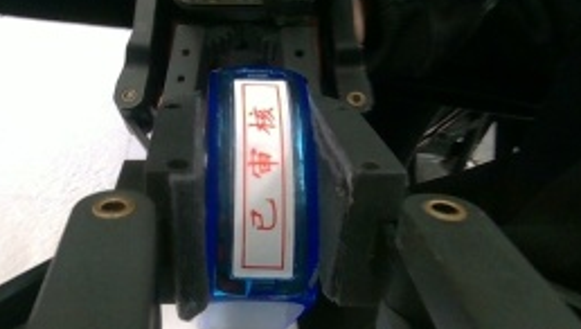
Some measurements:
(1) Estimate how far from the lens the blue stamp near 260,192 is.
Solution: Roughly 10.1 cm.
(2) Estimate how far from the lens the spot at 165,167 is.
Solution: Roughly 8.5 cm.
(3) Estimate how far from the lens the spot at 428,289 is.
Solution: Roughly 7.3 cm.
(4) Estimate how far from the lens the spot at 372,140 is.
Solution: Roughly 9.9 cm.
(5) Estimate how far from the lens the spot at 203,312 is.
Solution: Roughly 10.5 cm.
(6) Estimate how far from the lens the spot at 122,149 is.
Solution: Roughly 35.3 cm.
